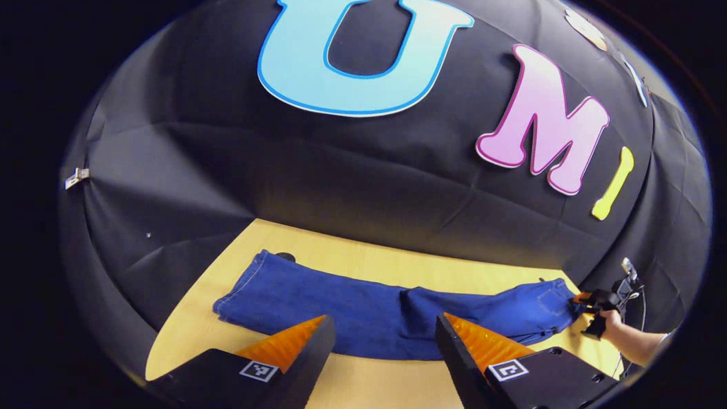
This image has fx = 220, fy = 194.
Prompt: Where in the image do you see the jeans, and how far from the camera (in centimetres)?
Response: (385, 312), 36.9 cm

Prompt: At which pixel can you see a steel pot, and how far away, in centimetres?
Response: no steel pot in this image

